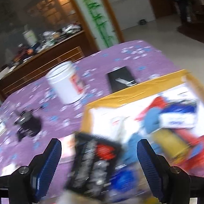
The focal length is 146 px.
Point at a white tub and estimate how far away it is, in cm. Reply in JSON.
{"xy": [67, 84], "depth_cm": 40.5}
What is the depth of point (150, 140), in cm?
19.7
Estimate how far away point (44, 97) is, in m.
0.558
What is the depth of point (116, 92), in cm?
30.5
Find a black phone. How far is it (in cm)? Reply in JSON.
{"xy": [121, 80], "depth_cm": 40.9}
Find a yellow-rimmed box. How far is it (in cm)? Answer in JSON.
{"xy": [132, 95], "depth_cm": 30.2}
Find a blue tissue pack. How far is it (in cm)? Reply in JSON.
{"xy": [179, 116], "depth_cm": 18.3}
